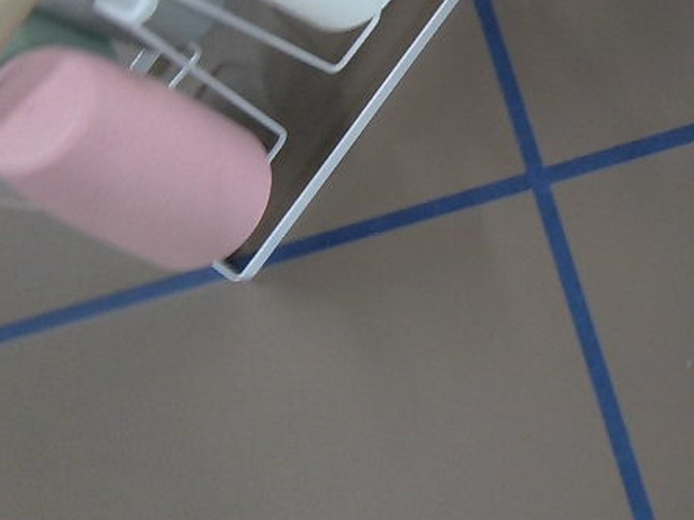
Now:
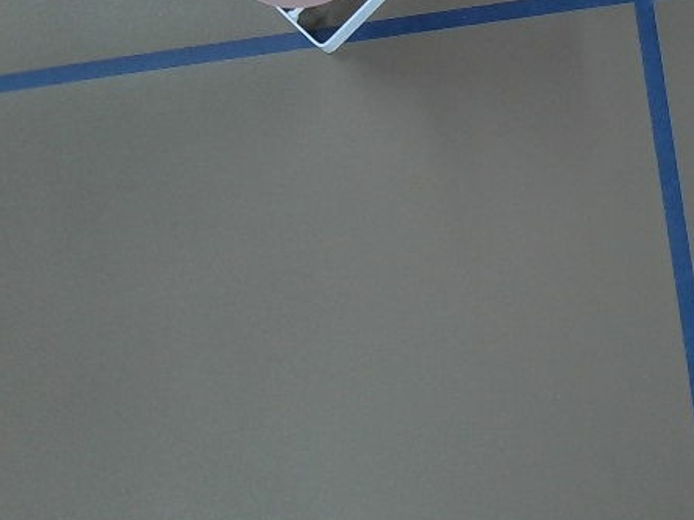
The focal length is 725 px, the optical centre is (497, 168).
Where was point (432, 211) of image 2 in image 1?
[364, 425]
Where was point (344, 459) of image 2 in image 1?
out of view
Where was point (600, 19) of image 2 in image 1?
[502, 210]
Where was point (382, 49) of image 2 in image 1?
[298, 268]
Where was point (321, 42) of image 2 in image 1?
[238, 272]
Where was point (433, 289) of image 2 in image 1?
[376, 505]
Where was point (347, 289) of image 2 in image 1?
[292, 516]
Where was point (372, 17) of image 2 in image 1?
[285, 240]
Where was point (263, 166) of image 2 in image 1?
[198, 400]
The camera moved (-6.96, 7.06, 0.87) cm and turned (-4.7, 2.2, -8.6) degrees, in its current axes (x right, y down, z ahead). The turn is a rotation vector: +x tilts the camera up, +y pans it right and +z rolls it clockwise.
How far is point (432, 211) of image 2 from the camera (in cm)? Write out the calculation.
Match in image 1: (364, 425)
Lens distortion: small
Corrected for the turn = (364, 425) rotated by (4.7, -2.2, 8.6) degrees = (307, 338)
Shift in y = 338 − 211 = 127 px
Pixels from centre = 338 − 168 = 170 px
Depth = (focal length × move down − pixels from centre × move ahead) ÷ shift = (725 × 7.06 − 170 × 0.87) ÷ 127 = (5118.5 − 147.9) ÷ 127 = 4970.6 ÷ 127 = 39.1 cm
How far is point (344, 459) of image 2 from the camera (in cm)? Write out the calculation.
Match in image 1: out of view, so can't triangulate
Depth by eye ≈ 38.5 cm
